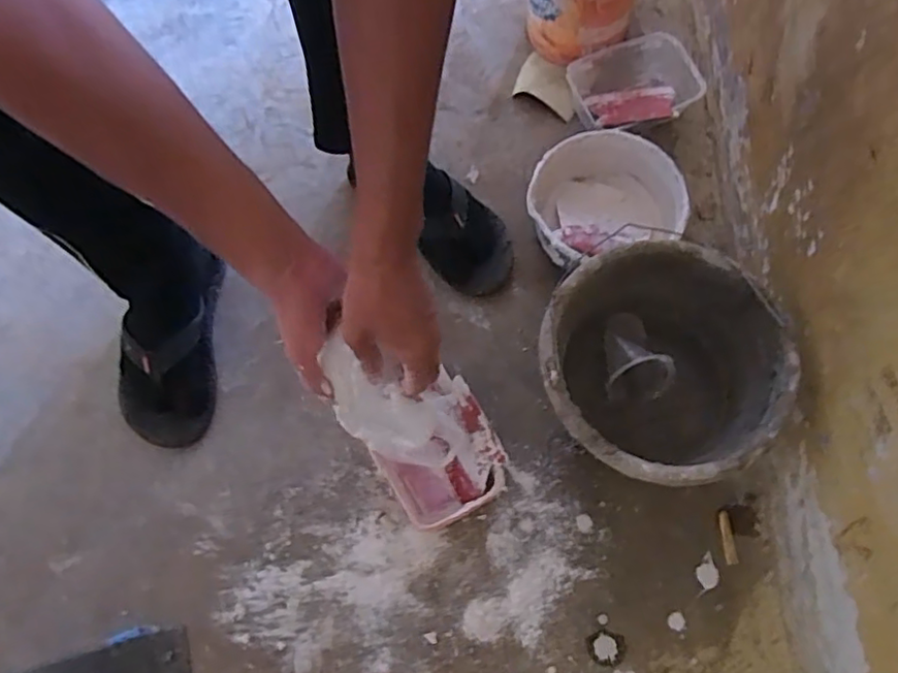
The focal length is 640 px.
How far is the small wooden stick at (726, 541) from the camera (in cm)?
73.4
